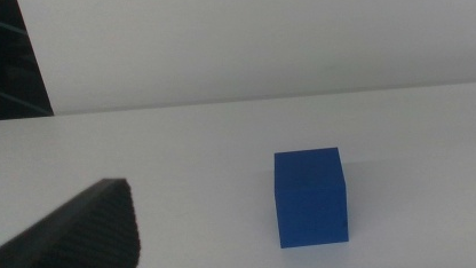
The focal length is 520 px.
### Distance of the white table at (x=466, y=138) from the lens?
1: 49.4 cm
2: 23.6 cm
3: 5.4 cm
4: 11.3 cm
1

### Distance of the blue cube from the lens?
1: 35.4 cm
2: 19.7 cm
1

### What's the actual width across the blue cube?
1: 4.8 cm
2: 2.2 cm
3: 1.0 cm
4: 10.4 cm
1

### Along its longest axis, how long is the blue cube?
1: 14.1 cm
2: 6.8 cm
2

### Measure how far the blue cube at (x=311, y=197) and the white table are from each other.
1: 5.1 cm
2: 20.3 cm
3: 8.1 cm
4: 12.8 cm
2

